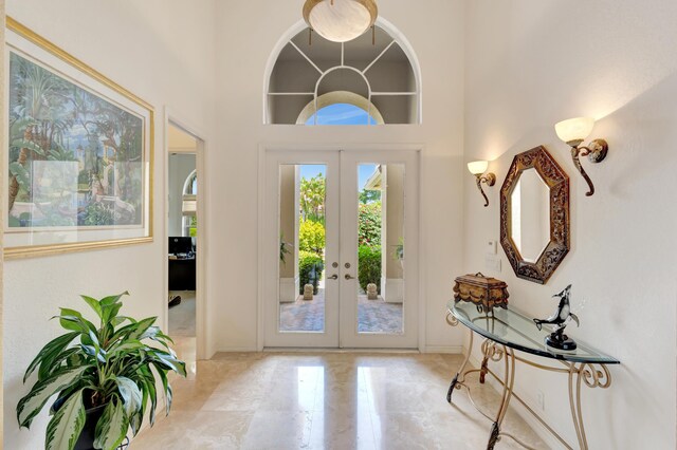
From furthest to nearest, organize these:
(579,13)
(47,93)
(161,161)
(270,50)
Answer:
(270,50)
(161,161)
(579,13)
(47,93)

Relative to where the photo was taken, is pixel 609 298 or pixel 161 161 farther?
pixel 161 161

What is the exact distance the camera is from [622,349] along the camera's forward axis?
163 cm

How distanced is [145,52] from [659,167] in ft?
9.97

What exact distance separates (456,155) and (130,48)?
3010 millimetres

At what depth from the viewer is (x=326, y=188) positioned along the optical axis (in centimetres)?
367

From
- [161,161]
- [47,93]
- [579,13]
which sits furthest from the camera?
[161,161]

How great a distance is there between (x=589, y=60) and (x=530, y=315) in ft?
5.44

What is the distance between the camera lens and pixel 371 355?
350 cm

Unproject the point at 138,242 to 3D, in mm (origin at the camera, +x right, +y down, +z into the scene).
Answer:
(-1338, 116, 2217)

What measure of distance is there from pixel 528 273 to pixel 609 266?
0.68 metres

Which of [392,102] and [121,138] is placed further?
[392,102]

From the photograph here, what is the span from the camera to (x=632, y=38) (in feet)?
5.26

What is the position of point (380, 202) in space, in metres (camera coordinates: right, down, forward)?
(0.46, -0.25, 3.66)

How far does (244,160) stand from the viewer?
3.59m

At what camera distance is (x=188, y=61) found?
2967 mm

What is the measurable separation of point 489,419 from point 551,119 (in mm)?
2149

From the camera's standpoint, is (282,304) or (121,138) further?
(282,304)

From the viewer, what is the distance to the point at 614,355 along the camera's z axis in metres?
1.67

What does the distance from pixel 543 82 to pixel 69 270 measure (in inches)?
120

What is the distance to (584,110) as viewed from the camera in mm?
1896

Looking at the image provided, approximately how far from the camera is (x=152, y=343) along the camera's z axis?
2.40 meters

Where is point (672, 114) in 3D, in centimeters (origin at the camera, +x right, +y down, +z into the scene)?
(142, -47, 142)
